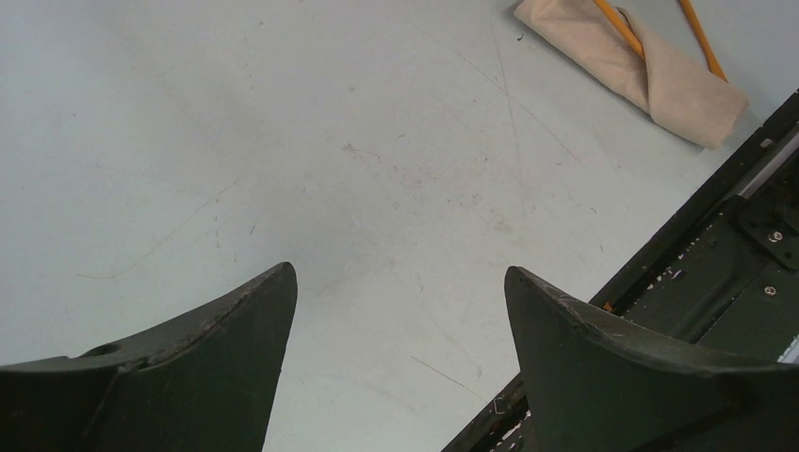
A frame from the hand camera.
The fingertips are 22.6 centimeters off the table.
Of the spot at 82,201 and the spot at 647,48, the spot at 647,48 is higher.
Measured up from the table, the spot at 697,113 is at 2.3 centimeters.
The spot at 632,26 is 2.4 centimeters above the table.
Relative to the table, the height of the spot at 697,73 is 2.5 centimeters.
